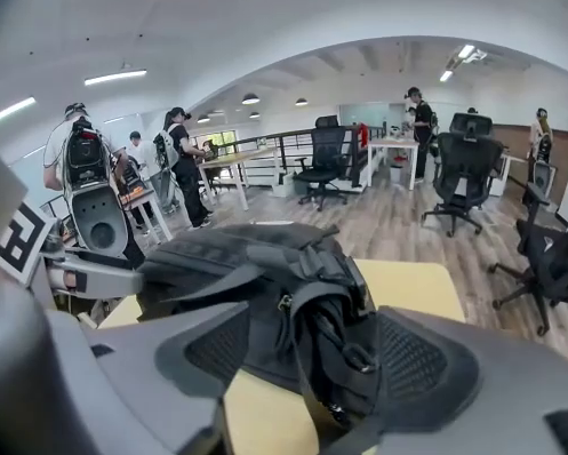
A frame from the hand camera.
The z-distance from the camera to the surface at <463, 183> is 1.03 m.
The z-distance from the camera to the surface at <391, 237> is 1.48 m.
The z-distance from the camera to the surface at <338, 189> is 2.49 m.
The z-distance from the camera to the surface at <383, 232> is 1.57 m.
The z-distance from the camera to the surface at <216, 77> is 2.86 m.
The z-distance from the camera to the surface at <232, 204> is 3.05 m.
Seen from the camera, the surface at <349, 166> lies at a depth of 2.29 m.
